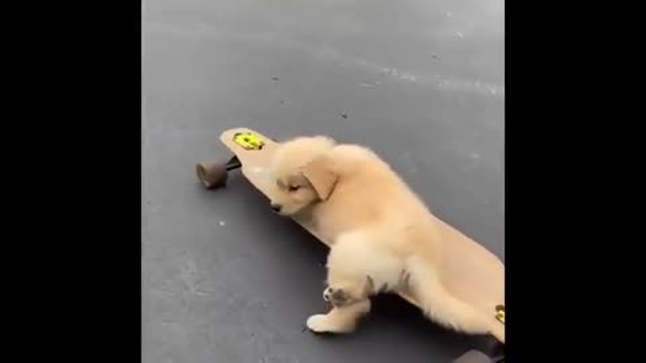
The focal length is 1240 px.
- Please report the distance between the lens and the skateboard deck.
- Around 2.69m.
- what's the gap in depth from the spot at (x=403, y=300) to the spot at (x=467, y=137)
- Around 0.60m.
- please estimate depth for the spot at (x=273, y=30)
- Around 3.74m.
